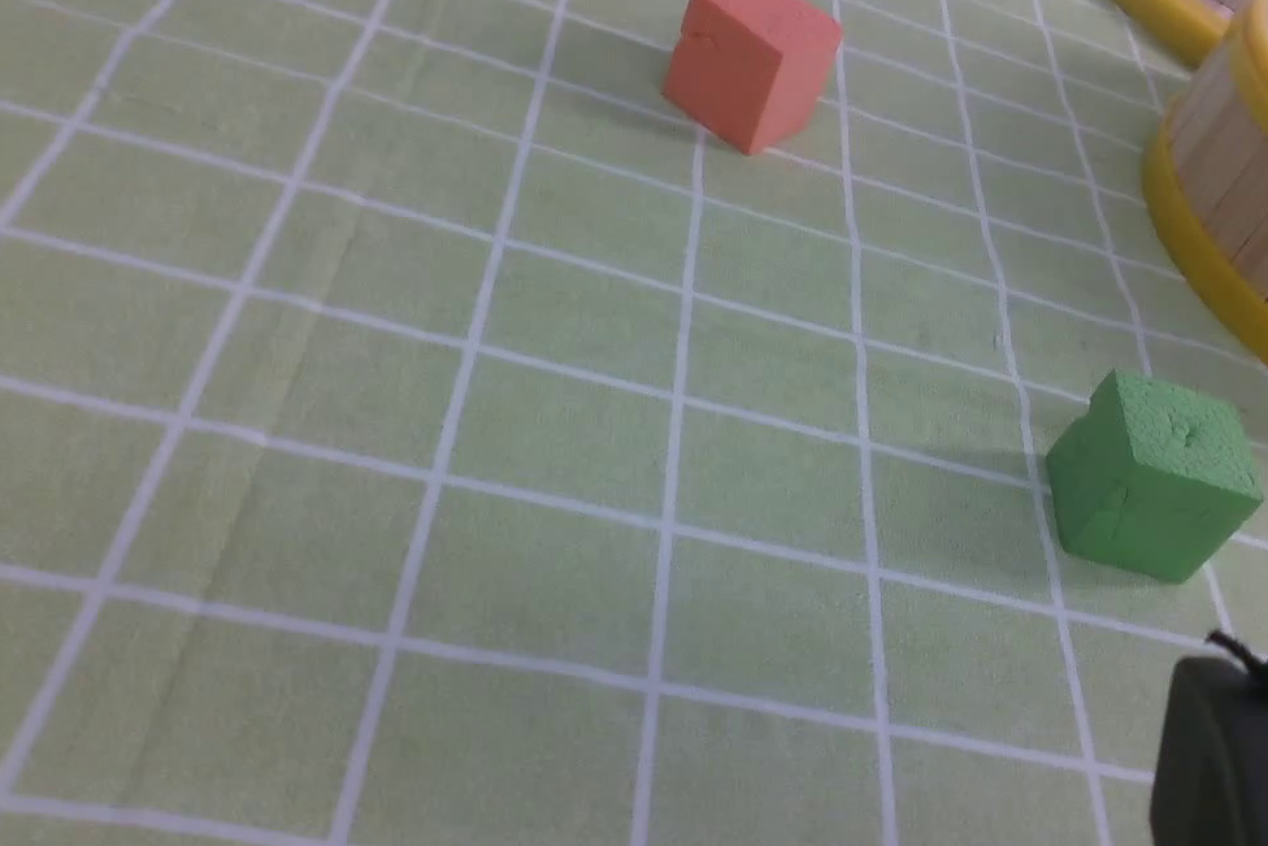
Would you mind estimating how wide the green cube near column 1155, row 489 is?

0.051 meters

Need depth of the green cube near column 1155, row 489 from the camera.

0.272 meters

